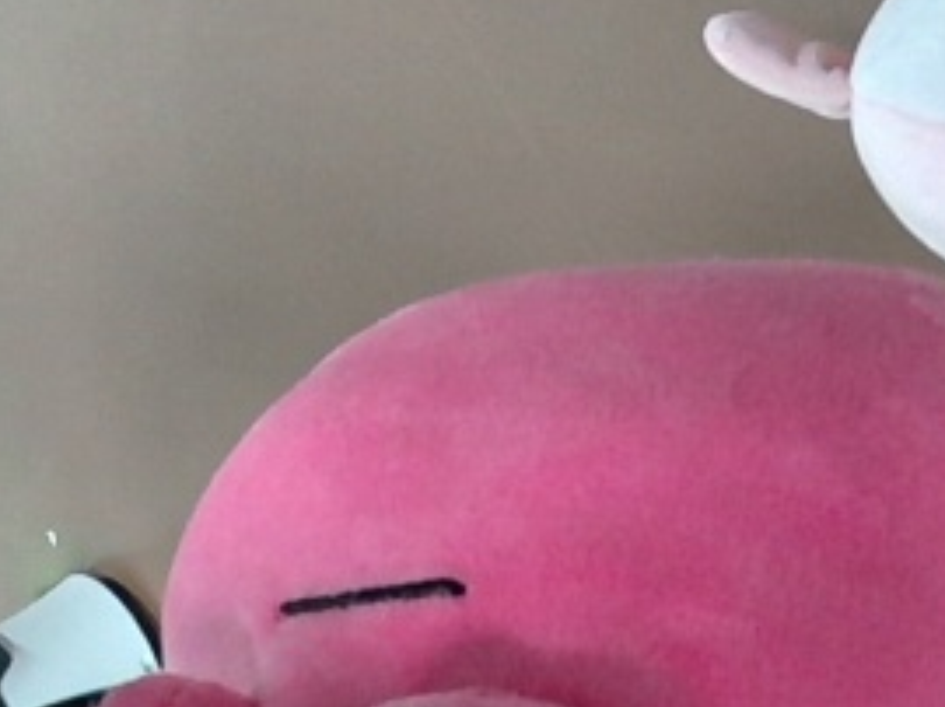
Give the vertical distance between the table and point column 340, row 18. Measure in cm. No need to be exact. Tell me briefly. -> Its height is 0 cm.
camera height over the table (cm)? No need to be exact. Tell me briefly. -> The camera is at 46 cm.
